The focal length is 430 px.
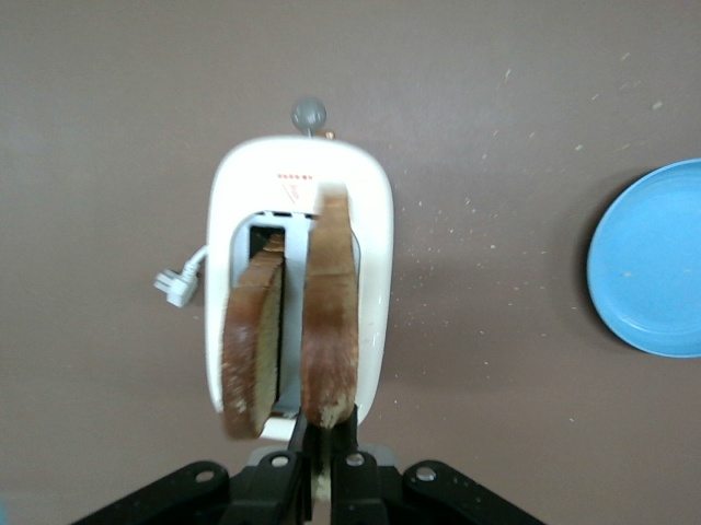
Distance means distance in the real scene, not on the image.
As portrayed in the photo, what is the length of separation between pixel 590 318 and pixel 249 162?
1.263ft

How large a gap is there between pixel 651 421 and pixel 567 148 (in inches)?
12.47

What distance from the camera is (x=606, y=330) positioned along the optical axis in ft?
1.481

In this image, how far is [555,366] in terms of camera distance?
1.512 ft

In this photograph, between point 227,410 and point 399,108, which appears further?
point 399,108

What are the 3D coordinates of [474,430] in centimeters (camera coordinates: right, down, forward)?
(13.6, 18.5, 47.8)

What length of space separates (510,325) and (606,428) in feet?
0.540

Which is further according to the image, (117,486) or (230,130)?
(117,486)

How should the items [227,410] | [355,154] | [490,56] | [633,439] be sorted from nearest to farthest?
[227,410] < [355,154] < [490,56] < [633,439]

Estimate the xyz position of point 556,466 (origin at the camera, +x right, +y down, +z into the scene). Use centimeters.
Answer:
(23.2, 22.9, 48.2)

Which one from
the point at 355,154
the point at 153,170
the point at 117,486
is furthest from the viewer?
the point at 117,486

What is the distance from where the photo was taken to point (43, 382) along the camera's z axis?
49.2 centimetres

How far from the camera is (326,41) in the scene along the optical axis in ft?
1.355

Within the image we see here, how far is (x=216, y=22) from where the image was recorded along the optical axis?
414mm

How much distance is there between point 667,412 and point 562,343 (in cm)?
14.4

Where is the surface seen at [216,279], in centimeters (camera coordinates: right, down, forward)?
(-9.5, 0.8, 29.3)

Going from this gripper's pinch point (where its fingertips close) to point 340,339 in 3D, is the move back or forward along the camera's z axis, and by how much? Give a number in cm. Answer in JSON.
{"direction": "back", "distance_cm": 3.2}

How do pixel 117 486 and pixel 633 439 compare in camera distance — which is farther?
pixel 117 486

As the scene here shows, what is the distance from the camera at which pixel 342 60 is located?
1.363 ft

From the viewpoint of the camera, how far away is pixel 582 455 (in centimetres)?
47.8

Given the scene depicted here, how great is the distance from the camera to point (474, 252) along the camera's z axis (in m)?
0.443

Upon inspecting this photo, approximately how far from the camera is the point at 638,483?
1.579 feet

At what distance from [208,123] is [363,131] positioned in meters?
0.158

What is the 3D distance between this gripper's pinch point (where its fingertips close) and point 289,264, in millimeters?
148

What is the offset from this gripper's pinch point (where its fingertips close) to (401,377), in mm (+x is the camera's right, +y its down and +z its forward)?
(63, 61, 307)

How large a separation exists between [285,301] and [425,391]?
0.244 metres

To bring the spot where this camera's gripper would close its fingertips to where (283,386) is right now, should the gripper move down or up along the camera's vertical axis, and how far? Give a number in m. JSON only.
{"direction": "down", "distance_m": 0.025}
